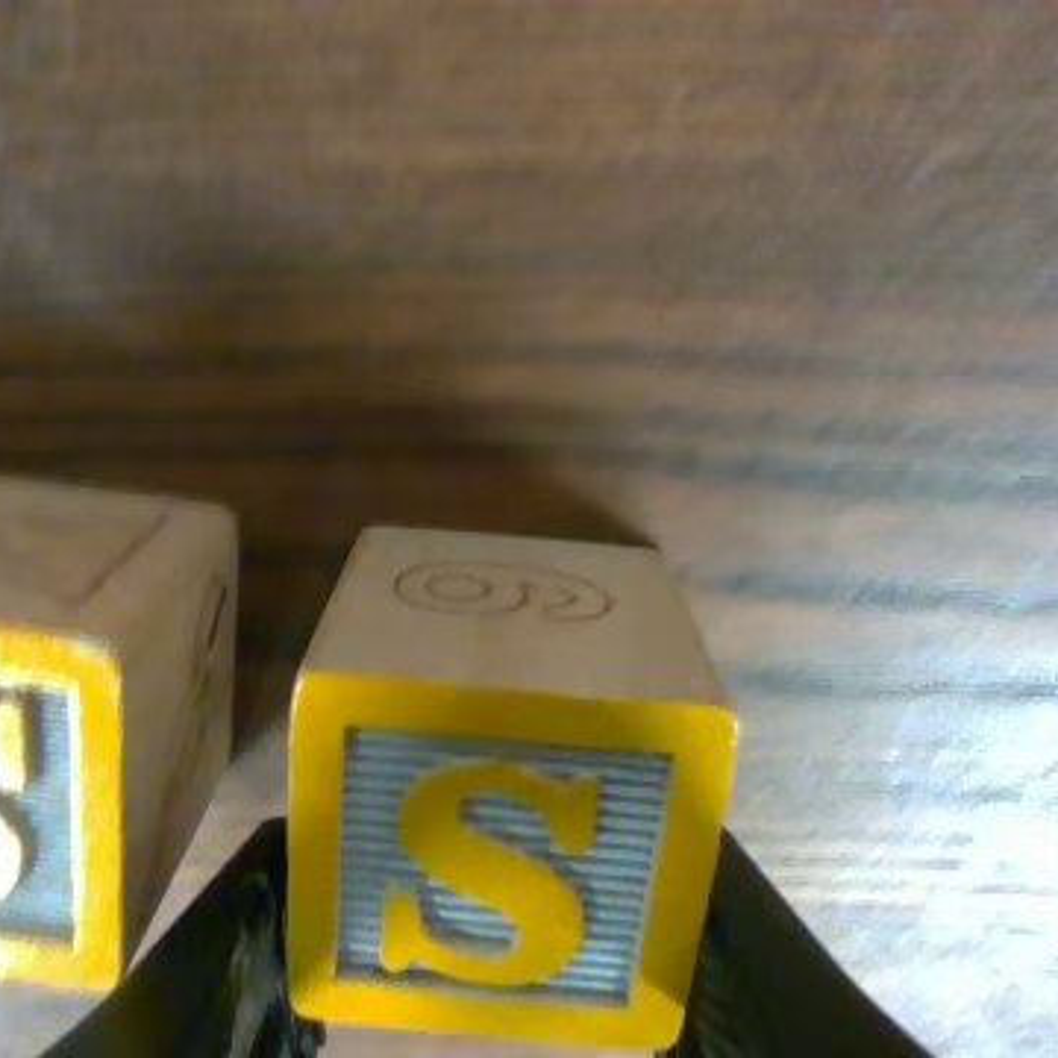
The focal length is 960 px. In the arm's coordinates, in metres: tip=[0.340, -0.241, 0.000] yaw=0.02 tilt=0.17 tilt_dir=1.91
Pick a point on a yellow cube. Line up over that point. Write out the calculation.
Yellow cube: at (509, 715)
Going straight down, the gripper lands at: (447, 868)
Error right in the image ~ 0.006 m
Error up in the image ~ 0.029 m
Image right, in the arm's axes = (cos(yaw), sin(yaw)) = (cos(0.02), sin(0.02)) = (1.000, 0.020)
Image up, in the arm's axes = (-sin(yaw), cos(yaw)) = (-0.020, 1.000)
Move = error right * image right + error up * image up = 0.006 * (1.000, 0.020) + 0.029 * (-0.020, 1.000) = (0.005, 0.029) m
Target = tip + move = (0.340, -0.241) + (0.005, 0.029) = (0.345, -0.212) m
Distance to move = sqrt(0.005**2 + 0.029**2) = 0.029 m
Lined up before moving (within 0.02 m)? 0.029 >= 0.02, so no
